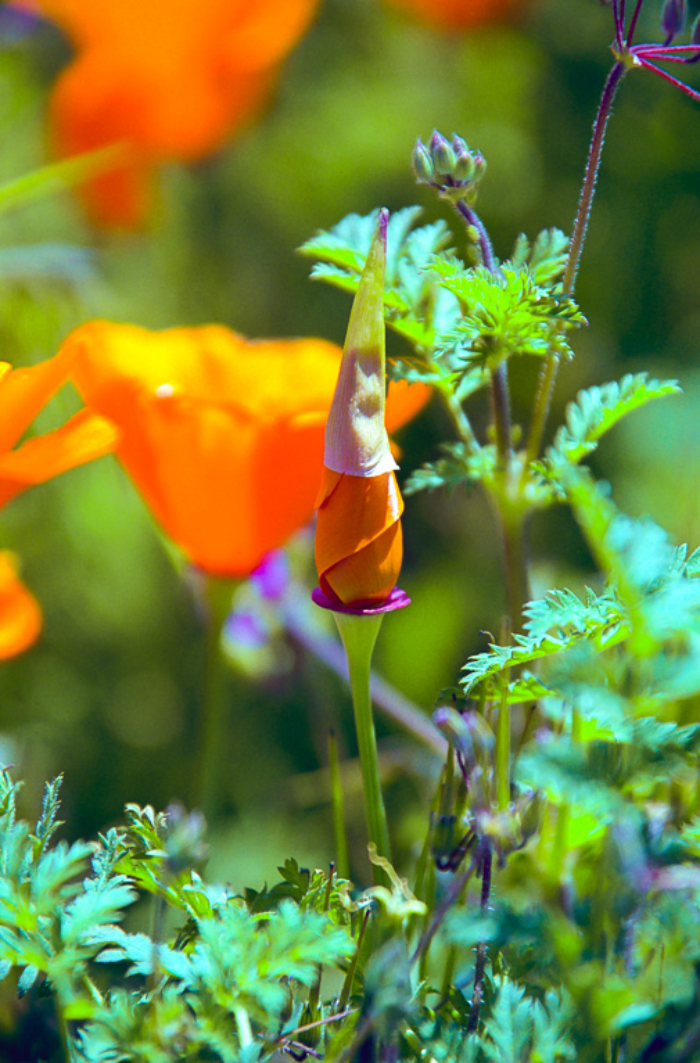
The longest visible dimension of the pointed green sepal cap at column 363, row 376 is 2.3 cm.
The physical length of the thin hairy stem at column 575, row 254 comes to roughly 4.6 cm.
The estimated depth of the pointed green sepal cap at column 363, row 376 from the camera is 13.6 cm.
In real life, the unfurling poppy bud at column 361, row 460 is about 3.5 cm long.
